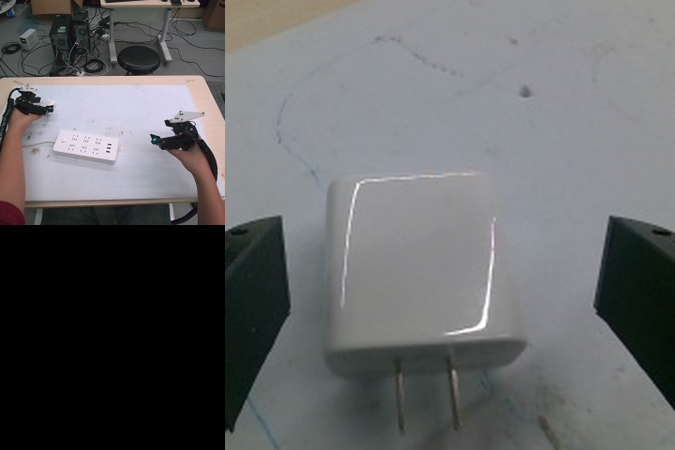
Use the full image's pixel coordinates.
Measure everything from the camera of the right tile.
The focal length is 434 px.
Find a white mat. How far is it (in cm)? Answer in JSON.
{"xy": [602, 110], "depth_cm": 17.1}
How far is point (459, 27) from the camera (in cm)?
19.7
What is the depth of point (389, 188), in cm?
11.6
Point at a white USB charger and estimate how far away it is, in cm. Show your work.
Pixel: (420, 269)
Opposite edges: (327, 305), (516, 298)
Apparent span = √((516 - 327)² + (305 - 298)²) = 189 px
True span ≈ 4.4 cm
Depth = focal length · true span / apparent span = 434 · 4.4 / 189 = 10.1 cm
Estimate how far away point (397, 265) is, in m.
0.10
